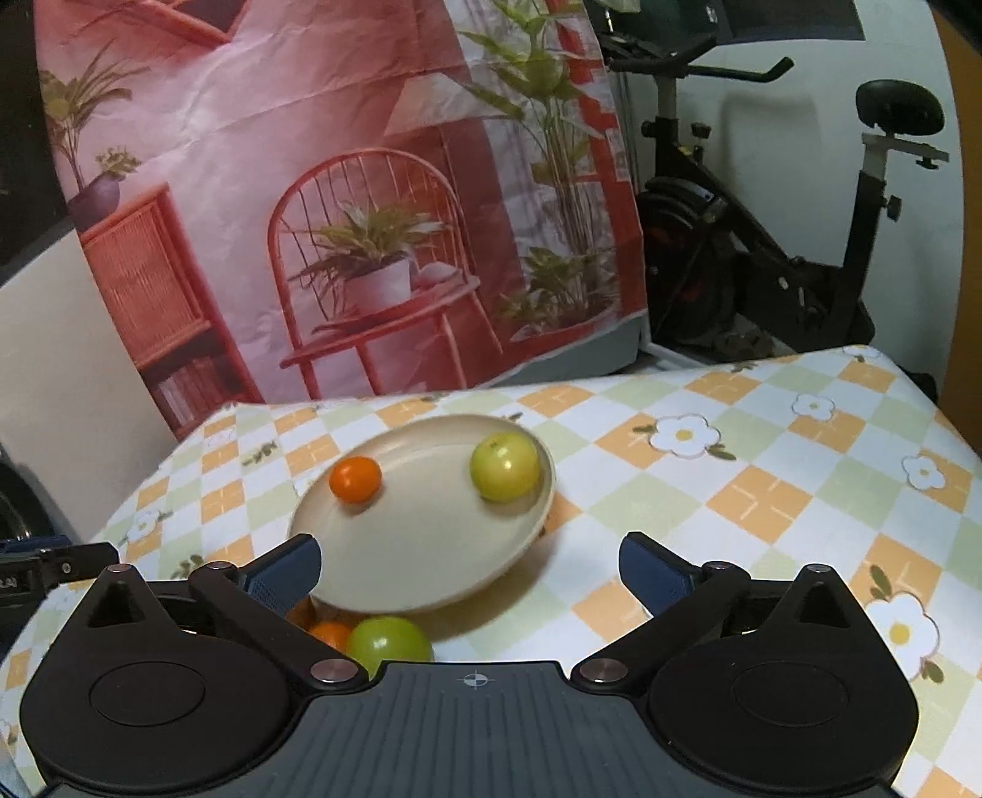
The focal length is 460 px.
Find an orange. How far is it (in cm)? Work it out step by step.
Pixel: (356, 477)
Edge pixels: (328, 480), (381, 480)
Span in pixels = 381 - 328 = 53 px
Physical span ≈ 4.2 cm
Distance = focal length * physical span / span in pixels = 460 * 4.2 / 53 = 36.5 cm
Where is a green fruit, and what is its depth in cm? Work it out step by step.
Pixel: (506, 466)
Edge pixels: (473, 482), (537, 450)
Span in pixels = sqrt((537 - 473)^2 + (482 - 450)^2) = 72 px
Physical span ≈ 4.8 cm
Distance = focal length * physical span / span in pixels = 460 * 4.8 / 72 = 30.7 cm
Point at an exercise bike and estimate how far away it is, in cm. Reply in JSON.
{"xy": [714, 264], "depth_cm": 103.6}
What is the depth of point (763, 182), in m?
0.989
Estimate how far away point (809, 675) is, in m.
0.045
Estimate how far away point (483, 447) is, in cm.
31.2
